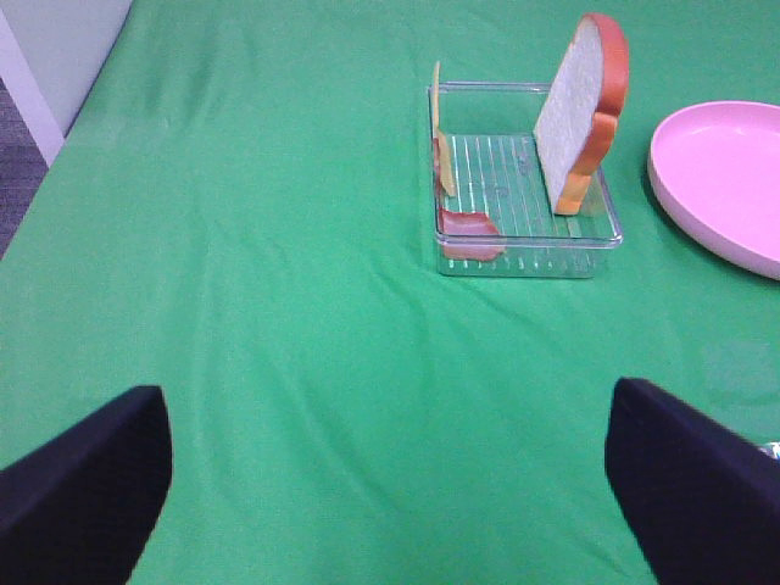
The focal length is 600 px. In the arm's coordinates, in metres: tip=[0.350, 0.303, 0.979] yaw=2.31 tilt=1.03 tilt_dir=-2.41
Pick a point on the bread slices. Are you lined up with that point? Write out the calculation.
Bread slices: pixel (573, 116)
Spot straight below the gripper: below the image
Offset right in the image ≈ 0.152 m
Offset up in the image ≈ 0.335 m
Image right, in the arm's axes = (cos(yaw), sin(yaw)) = (cos(2.31), sin(2.31)) = (-0.674, 0.739)
Image up, in the arm's axes = (-sin(yaw), cos(yaw)) = (-0.739, -0.674)
Move = offset right × image right + offset up × image up = 0.152 × (-0.674, 0.739) + 0.335 × (-0.739, -0.674) = (-0.350, -0.113) m
Target = tip + move = (0.350, 0.303) + (-0.350, -0.113) = (0.000, 0.190) m
Length of the move = √((-0.350)² + (-0.113)²) = 0.368 m
Lined up (within 0.02 m)? 0.368 ≥ 0.02, so no
